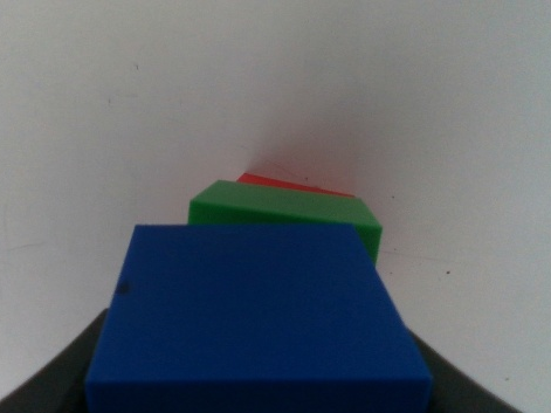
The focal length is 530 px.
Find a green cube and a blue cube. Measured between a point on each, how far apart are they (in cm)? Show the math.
Green cube: pixel (293, 211), depth: about 13.4 cm
Blue cube: pixel (254, 322), depth: about 8.9 cm
Offset across the image: about 2.3 cm
Depth offset = 13.4 - 8.9 = 4.5 cm
Straight-line distance = sqrt(offset across the image^2 + depth offset^2) = sqrt(2.3^2 + 4.5^2) = 5.1 cm
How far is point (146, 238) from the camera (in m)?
0.115
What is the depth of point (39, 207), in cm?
24.6
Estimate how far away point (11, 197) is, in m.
0.248
